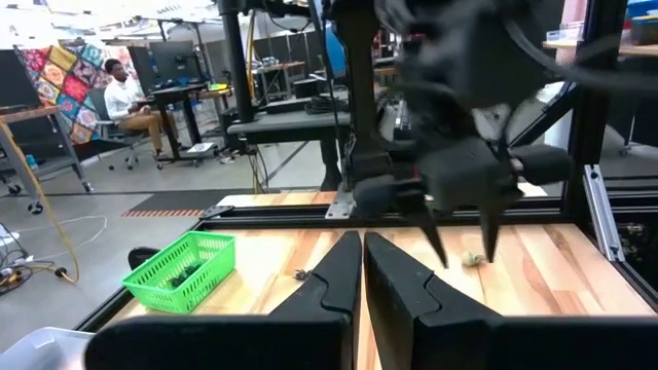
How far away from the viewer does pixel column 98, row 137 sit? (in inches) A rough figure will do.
197in
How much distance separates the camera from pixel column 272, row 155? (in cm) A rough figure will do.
395cm
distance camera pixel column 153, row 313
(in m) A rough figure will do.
0.50m
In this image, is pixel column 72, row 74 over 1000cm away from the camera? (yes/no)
no
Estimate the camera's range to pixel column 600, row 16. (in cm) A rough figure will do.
45cm
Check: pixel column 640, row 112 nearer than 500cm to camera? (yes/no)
yes
